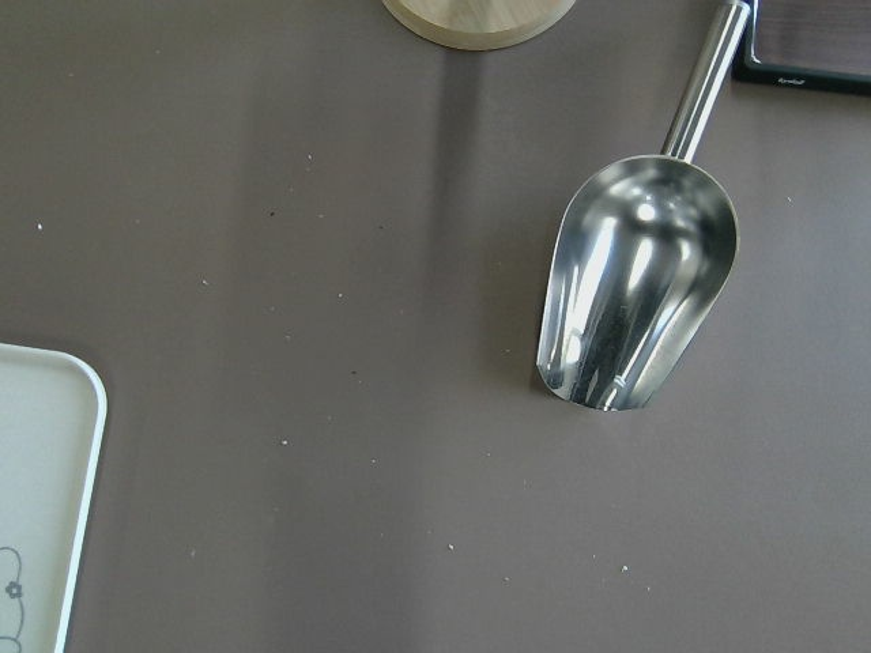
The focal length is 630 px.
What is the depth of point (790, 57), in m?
0.393
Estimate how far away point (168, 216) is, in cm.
39.9
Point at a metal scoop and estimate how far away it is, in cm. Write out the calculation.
Pixel: (645, 250)
Opposite edges: (602, 171), (737, 248)
Apparent span = sqrt((737 - 602)^2 + (248 - 171)^2) = 155 px
Real span ≈ 8.5 cm
Depth = focal length * real span / apparent span = 630 * 8.5 / 155 = 34.5 cm
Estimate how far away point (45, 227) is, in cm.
40.0
